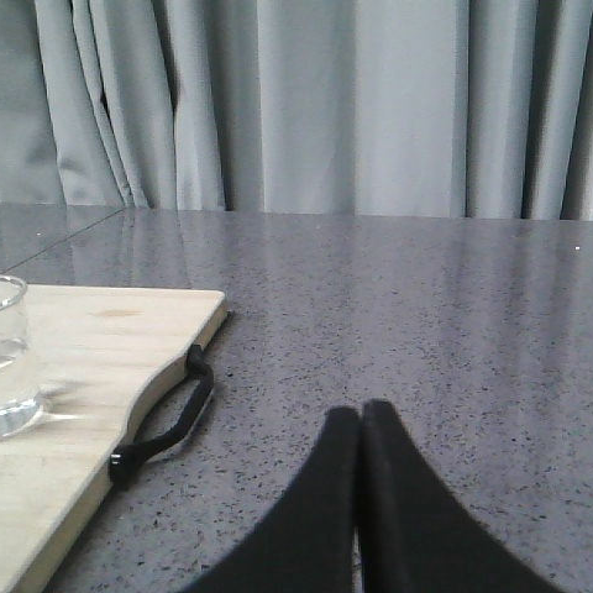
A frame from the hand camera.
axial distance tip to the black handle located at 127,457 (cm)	12.1
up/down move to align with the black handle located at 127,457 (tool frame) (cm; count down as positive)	9.0
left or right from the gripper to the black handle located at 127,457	left
